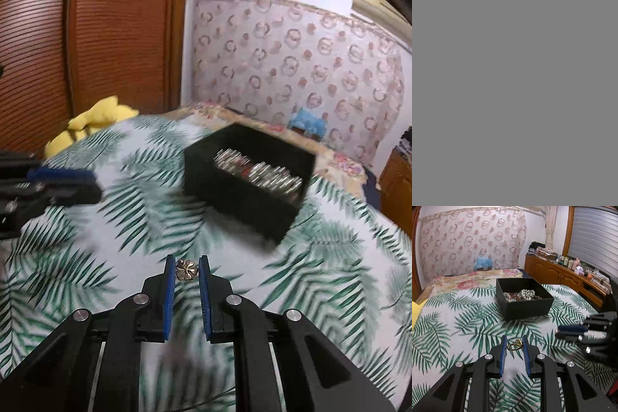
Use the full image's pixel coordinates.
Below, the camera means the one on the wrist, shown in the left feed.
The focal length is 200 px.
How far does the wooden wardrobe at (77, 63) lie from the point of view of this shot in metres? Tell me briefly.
0.565 meters, roughly.
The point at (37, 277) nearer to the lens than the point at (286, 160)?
yes
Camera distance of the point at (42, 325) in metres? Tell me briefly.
About 0.099 meters.
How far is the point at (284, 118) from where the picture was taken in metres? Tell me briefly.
1.786 meters or so.
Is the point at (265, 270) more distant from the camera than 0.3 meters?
no
